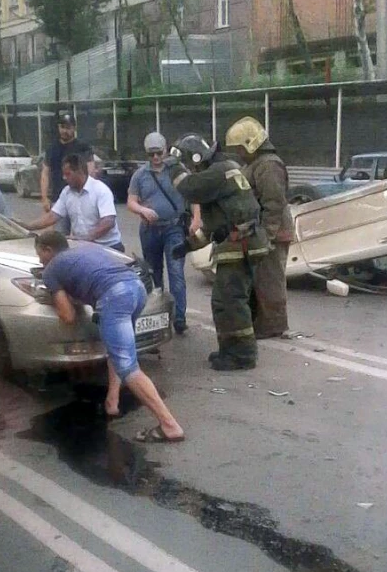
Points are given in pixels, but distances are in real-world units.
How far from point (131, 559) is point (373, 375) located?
137 inches

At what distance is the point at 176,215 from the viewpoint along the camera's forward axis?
8428 mm

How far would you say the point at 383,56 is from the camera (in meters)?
21.5

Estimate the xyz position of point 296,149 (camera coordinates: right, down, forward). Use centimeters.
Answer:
(227, -301, 2342)

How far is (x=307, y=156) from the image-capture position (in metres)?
23.4

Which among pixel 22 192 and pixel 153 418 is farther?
pixel 22 192

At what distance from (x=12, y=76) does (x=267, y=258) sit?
11.8ft

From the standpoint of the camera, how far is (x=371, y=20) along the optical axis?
21814mm

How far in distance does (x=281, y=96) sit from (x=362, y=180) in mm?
7860

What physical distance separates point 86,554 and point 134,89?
1012 centimetres

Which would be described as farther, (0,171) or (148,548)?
(0,171)

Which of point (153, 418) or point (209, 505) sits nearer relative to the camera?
point (209, 505)

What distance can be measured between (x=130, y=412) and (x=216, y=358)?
1.26 metres

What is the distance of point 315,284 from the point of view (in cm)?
1153

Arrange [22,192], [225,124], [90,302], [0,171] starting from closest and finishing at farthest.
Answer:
1. [90,302]
2. [0,171]
3. [22,192]
4. [225,124]

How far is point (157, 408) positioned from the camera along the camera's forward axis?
19.0 ft

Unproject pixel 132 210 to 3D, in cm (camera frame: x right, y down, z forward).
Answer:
(-47, -59, 822)

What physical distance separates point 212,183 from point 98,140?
13.1m

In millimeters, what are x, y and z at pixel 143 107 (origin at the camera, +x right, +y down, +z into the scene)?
(-839, -2997, 17751)

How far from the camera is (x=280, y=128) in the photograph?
2333 centimetres

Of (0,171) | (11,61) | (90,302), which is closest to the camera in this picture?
(90,302)

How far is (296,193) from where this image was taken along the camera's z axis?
1529cm

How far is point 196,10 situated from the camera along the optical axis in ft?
34.2
